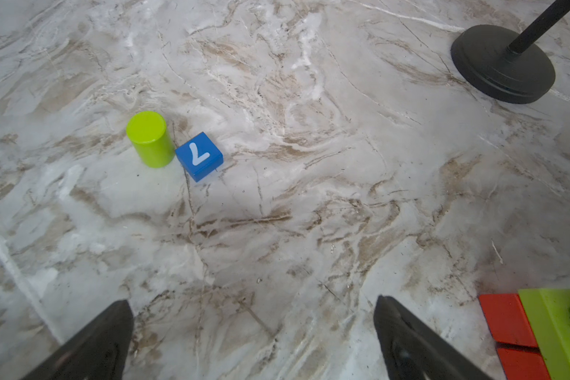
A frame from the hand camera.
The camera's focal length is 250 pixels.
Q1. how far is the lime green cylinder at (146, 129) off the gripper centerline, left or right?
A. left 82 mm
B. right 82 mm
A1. A.

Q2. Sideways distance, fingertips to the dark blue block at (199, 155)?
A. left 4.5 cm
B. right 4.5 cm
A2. A.

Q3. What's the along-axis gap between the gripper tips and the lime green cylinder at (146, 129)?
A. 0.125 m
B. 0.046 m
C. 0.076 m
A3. A.

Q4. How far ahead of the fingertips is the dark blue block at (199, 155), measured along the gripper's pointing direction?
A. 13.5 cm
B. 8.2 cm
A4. A.

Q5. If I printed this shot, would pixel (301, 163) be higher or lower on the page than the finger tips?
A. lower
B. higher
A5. B.

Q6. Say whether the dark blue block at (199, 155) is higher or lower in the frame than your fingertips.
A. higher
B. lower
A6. A.

